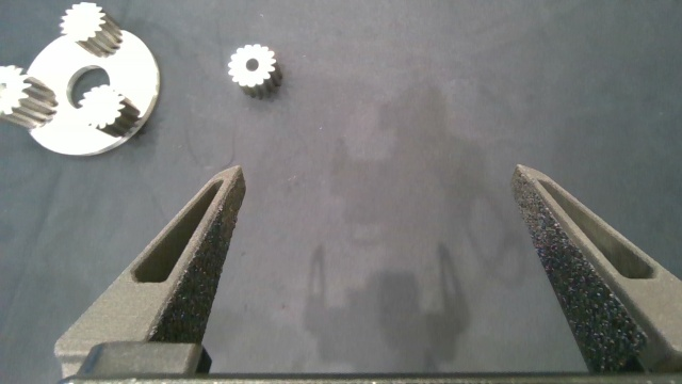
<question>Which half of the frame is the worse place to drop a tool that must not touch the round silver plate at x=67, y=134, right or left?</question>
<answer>left</answer>
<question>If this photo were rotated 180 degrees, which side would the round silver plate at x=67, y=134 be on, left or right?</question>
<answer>right</answer>
